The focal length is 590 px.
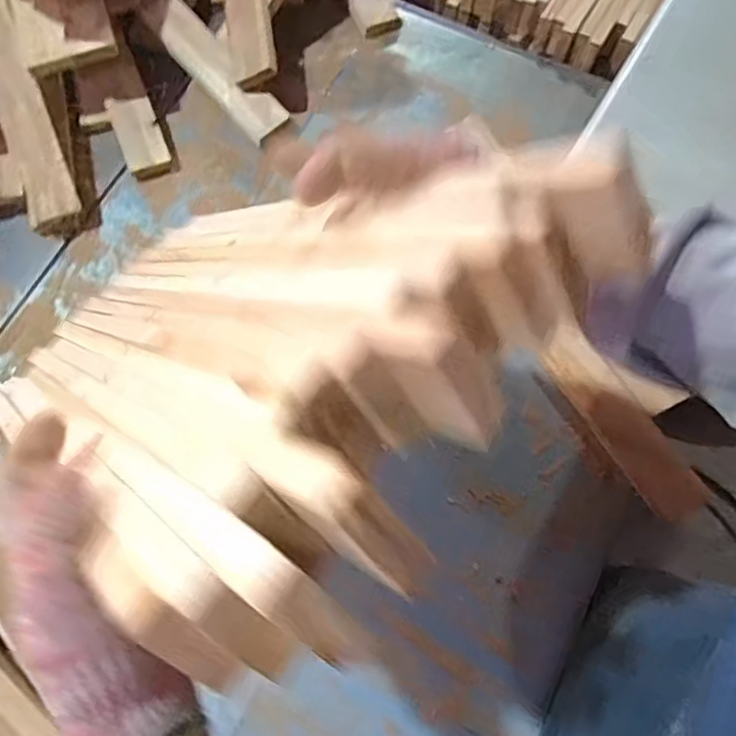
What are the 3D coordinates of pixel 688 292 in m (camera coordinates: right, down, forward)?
(0.186, -0.044, 0.354)

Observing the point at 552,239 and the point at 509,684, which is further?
the point at 509,684

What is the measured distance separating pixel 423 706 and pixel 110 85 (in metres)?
0.910

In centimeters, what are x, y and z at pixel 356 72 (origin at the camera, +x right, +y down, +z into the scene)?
(-1.8, -45.1, 91.5)

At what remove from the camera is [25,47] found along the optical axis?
30.44 inches

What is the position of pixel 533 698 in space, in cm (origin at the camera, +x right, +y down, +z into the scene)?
(17.7, 35.6, 63.3)

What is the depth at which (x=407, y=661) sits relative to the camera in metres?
0.648

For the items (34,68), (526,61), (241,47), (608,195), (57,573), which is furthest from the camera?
(526,61)

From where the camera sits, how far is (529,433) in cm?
73.3

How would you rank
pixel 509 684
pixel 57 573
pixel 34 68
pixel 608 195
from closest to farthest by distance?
1. pixel 57 573
2. pixel 608 195
3. pixel 509 684
4. pixel 34 68

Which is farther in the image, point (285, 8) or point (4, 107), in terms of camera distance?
point (285, 8)

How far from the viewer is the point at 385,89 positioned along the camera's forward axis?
0.914 m

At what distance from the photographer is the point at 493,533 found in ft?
2.284

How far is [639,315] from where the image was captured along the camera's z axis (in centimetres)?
36.7

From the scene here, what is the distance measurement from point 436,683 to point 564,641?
0.484ft

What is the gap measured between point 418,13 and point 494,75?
0.532 feet

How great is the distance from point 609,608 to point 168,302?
559 mm

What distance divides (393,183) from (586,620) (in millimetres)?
542

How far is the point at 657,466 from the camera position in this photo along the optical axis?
2.320ft

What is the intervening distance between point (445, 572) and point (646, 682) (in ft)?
0.891

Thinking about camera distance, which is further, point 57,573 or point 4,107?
point 4,107

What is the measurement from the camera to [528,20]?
36.90 inches

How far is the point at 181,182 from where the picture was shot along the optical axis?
831 mm
